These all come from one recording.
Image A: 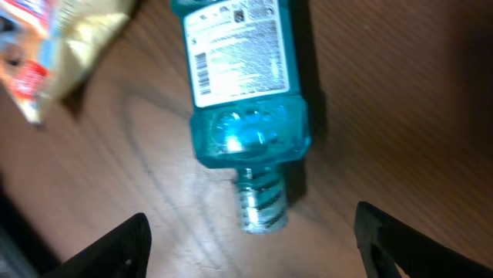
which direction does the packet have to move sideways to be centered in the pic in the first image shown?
right
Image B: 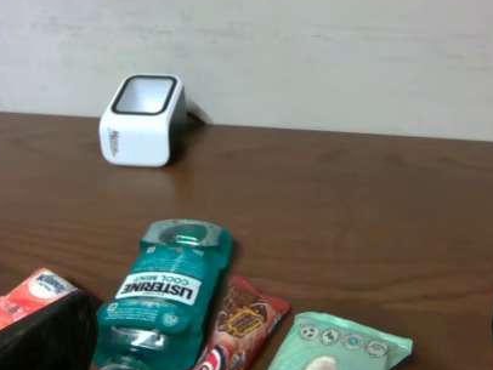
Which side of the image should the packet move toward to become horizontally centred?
left
